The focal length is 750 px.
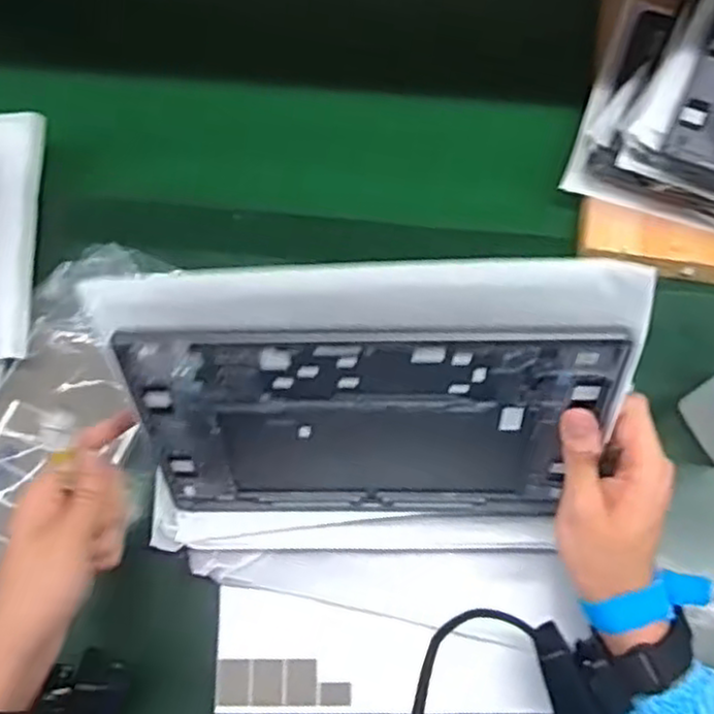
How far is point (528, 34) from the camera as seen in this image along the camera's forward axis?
2.374 ft

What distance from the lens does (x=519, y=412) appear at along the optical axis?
416mm

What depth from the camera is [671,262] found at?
55.7 centimetres

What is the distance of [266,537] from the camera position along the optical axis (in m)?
0.499

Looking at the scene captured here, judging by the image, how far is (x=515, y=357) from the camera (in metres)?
0.378

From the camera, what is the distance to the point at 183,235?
67.7cm

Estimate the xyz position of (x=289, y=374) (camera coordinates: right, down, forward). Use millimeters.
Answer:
(-36, 9, 395)

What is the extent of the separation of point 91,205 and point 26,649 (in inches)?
13.71

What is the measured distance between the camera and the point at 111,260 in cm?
55.2

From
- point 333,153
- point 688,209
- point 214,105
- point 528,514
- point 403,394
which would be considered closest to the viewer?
point 403,394

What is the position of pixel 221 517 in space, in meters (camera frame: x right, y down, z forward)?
(-0.090, 0.106, 0.495)

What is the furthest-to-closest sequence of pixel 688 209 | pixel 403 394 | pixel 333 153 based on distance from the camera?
pixel 333 153, pixel 688 209, pixel 403 394

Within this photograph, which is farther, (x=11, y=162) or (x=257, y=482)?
(x=11, y=162)

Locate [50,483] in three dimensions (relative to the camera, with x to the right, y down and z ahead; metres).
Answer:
(-0.175, 0.072, 0.426)

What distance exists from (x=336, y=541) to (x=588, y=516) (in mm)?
170

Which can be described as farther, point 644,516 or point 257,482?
point 257,482

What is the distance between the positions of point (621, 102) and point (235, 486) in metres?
0.401

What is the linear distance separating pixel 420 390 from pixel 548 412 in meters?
0.073

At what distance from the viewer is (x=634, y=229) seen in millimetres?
551

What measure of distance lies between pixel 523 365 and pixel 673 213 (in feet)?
0.814

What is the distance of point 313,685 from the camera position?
1.584 ft

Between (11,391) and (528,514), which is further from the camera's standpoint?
(11,391)

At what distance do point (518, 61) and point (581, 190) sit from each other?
9.17 inches
